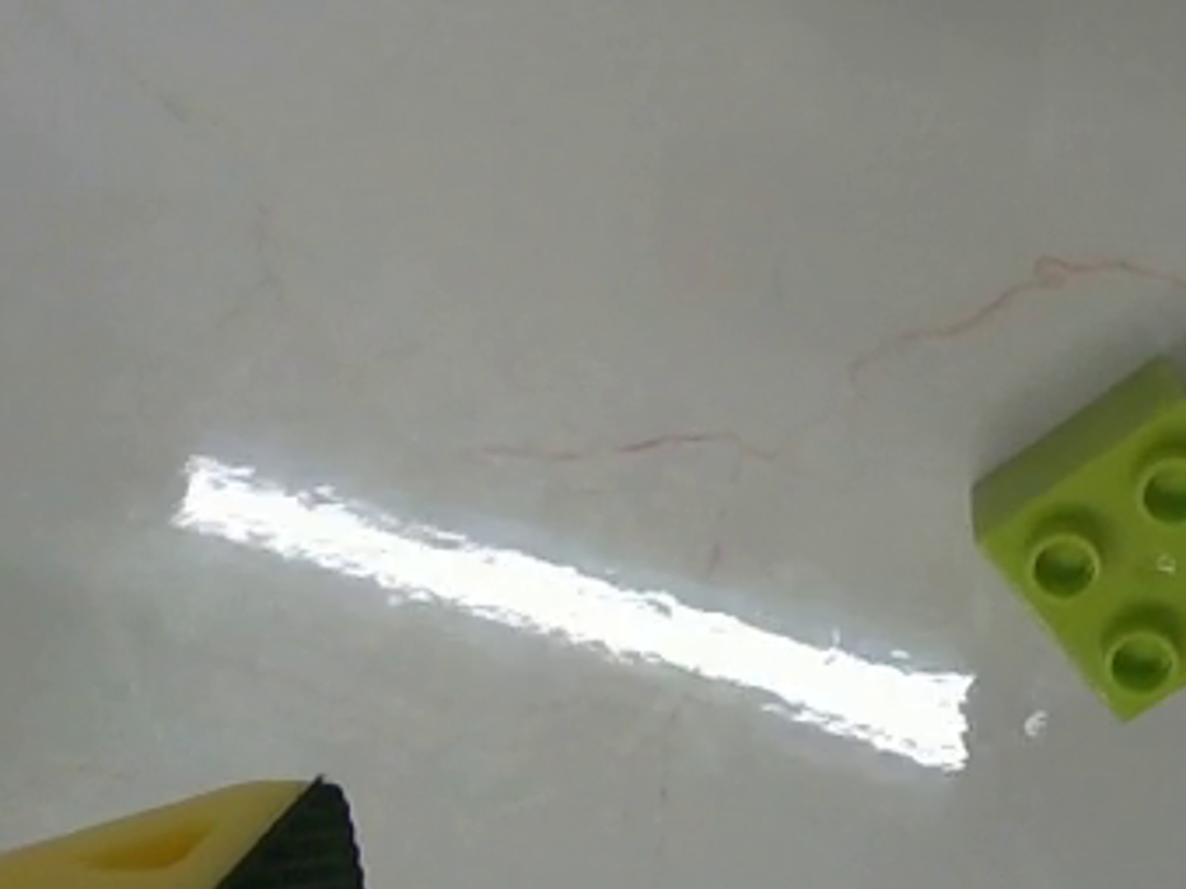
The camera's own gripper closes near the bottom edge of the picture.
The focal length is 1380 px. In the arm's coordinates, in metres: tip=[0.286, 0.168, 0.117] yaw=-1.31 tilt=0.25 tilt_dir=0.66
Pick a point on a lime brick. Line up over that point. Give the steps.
Lime brick: at (1149, 537)
Going straight down, the gripper lands at: (855, 436)
Gap right in the picture ~ 0.037 m
Gap up in the picture ~ -0.007 m
Picture right, in the arm's axes = (cos(yaw), sin(yaw)) = (cos(-1.31), sin(-1.31)) = (0.258, -0.966)
Picture up, in the arm's axes = (-sin(yaw), cos(yaw)) = (0.966, 0.258)
Move = gap right * picture right + gap up * picture up = 0.037 * (0.258, -0.966) + (-0.007) * (0.966, 0.258) = (0.003, -0.038) m
New position = tip + move = (0.286, 0.168) + (0.003, -0.038) = (0.289, 0.130) m
Length of the move = sqrt(0.003**2 + (-0.038)**2) = 0.038 m
Lined up before the move (within 0.02 m)? 0.038 >= 0.02, so no
